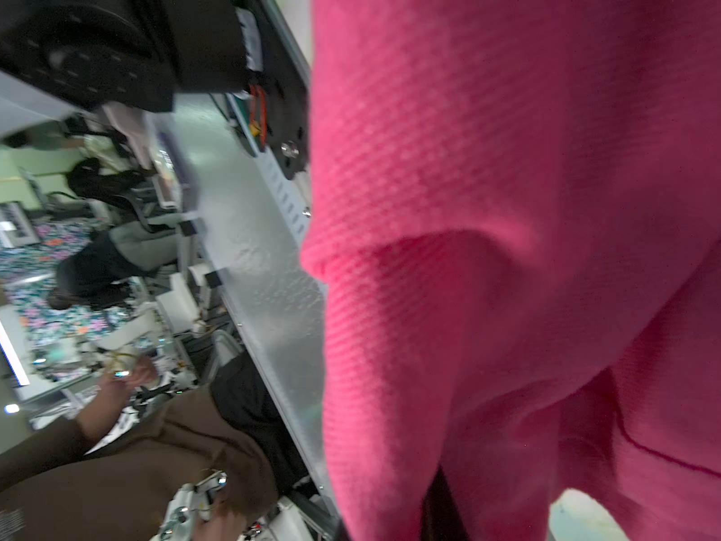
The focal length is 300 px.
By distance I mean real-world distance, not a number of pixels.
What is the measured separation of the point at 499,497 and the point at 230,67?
0.27m

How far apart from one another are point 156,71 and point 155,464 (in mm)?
820

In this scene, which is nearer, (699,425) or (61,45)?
(699,425)

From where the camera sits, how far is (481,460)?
0.283 ft

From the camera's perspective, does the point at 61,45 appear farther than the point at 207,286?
No

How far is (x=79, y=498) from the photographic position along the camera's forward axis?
0.68 m

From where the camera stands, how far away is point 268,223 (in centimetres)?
32.9

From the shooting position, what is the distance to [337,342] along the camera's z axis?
0.06 m

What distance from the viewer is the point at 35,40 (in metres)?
0.17

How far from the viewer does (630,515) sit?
0.359ft

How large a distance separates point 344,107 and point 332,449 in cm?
6.3

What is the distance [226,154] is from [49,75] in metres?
0.17

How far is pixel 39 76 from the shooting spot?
18.1cm

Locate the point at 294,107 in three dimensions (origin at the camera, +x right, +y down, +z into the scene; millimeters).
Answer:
(-45, -106, 220)

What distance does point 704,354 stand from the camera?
0.08 m

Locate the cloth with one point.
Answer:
(538, 233)

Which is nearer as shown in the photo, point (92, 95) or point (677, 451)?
point (677, 451)

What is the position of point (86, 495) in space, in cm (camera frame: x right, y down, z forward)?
(-57.6, 44.3, 68.7)
